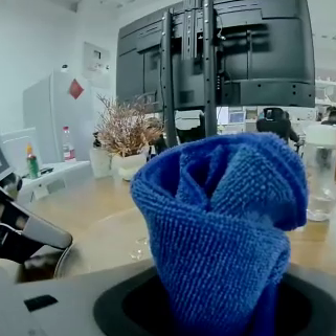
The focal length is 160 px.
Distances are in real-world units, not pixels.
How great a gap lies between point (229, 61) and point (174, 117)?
375 mm

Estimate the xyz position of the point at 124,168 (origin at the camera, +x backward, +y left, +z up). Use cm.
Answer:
(-55.4, 14.8, 0.1)

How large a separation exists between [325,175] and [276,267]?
0.206 m

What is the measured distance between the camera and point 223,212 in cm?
5.7

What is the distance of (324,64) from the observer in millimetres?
1976

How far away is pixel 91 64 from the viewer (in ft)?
6.409

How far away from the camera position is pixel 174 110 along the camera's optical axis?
744 millimetres

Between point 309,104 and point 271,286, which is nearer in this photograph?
point 271,286

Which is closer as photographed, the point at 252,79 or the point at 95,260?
the point at 95,260

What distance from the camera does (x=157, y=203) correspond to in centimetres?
6.7

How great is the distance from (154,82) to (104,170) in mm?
576

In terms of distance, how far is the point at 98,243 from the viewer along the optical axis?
0.245 meters

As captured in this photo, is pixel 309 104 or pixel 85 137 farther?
pixel 85 137

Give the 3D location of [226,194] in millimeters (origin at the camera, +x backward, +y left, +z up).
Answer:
(-58, -22, -10)

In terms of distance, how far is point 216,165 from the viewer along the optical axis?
0.221ft

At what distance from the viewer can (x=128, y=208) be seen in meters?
0.354

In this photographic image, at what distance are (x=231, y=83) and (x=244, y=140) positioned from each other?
2.411ft

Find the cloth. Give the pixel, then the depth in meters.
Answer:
[219,227], 0.053 meters
